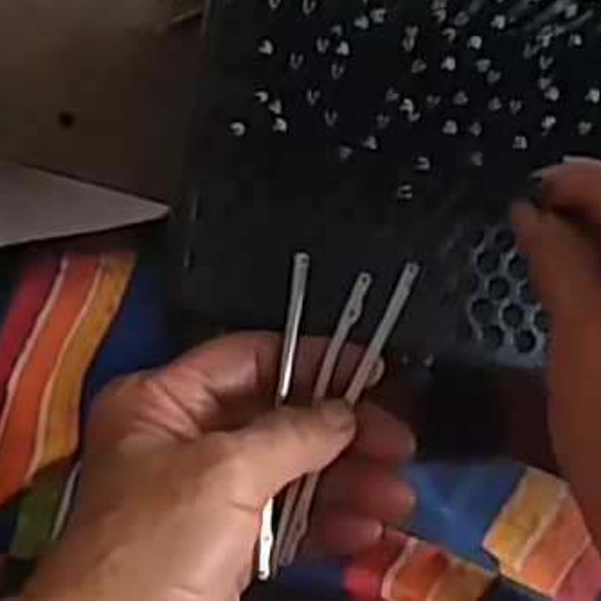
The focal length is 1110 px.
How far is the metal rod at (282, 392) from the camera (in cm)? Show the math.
Edge pixels: (303, 252), (260, 581)
Actual span ≈ 10.7 cm
Span in the image = √((303 − 260)² + (581 − 252)²) = 332 px
Distance from the camera = focal length × actual span / span in the image = 1110 × 10.7 / 332 = 35.8 cm
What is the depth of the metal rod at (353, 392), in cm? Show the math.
Edge pixels: (414, 262), (275, 570)
Actual span ≈ 11.0 cm
Span in the image = √((414 − 275)² + (570 − 262)²) = 338 px
Distance from the camera = focal length × actual span / span in the image = 1110 × 11.0 / 338 = 36.1 cm
